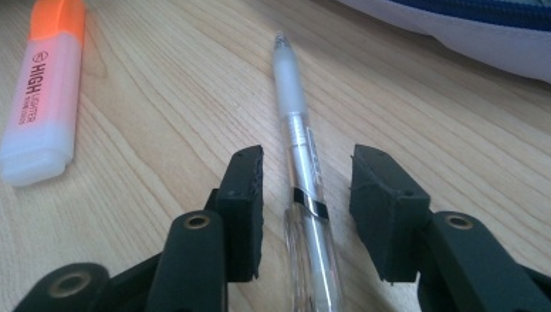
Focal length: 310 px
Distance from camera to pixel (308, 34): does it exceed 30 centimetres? no
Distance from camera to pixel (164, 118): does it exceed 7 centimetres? yes
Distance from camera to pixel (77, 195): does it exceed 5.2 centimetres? yes
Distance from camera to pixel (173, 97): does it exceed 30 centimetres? no
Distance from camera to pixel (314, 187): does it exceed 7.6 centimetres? yes
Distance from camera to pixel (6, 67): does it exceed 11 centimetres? yes
